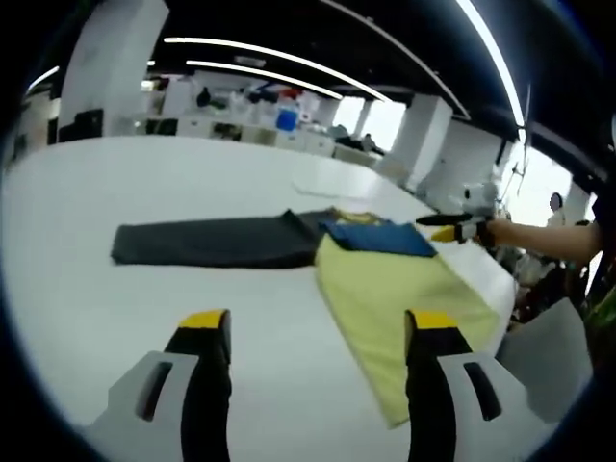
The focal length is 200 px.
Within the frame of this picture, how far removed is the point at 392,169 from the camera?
8.711ft

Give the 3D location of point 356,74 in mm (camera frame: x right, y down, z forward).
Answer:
(1053, -3928, 4126)

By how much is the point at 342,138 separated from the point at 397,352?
294.7 centimetres

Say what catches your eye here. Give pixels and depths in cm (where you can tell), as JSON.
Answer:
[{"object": "shirt", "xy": [399, 290], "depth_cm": 29.8}, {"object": "white desk", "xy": [87, 318]}, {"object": "blue sleeve", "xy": [377, 238], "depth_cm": 42.5}]

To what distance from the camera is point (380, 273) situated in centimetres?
32.3

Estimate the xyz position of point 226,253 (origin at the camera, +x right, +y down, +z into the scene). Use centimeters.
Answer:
(-12.1, 3.6, 25.8)

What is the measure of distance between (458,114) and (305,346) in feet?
18.075

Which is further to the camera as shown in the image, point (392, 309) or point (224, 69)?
point (224, 69)

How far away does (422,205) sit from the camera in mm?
928

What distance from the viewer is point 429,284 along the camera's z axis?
33.4cm

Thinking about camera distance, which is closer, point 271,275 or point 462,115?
point 271,275

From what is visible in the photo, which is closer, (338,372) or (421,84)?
(338,372)

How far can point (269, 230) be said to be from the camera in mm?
341

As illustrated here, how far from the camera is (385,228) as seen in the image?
19.12 inches

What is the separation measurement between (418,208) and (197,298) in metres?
0.898

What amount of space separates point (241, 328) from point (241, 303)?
32mm

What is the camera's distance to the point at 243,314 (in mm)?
191

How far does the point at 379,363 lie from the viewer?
7.00 inches
